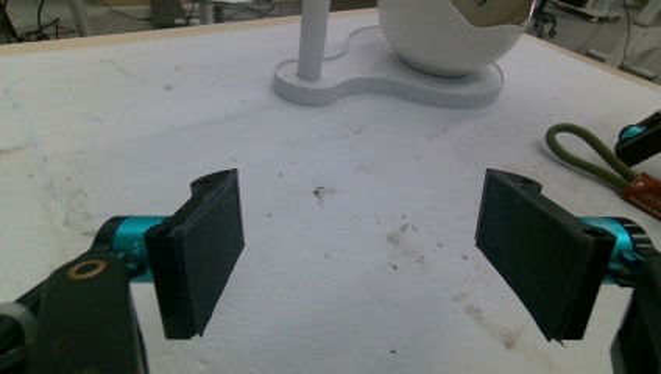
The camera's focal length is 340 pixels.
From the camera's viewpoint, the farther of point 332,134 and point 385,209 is point 332,134.
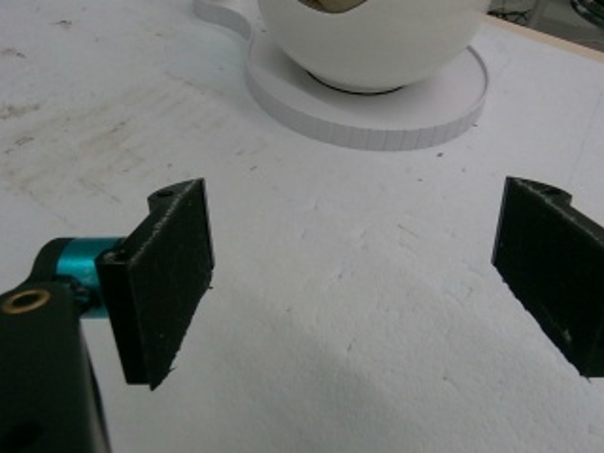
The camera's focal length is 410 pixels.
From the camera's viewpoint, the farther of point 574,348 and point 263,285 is point 263,285.
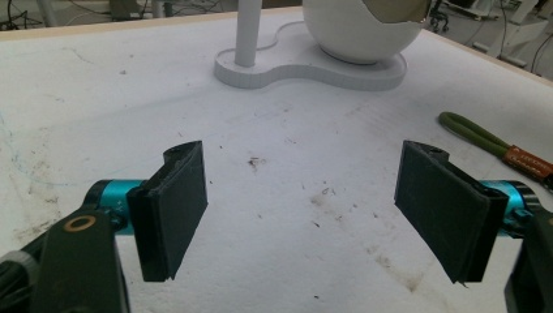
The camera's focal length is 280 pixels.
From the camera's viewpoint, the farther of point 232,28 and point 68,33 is point 232,28.
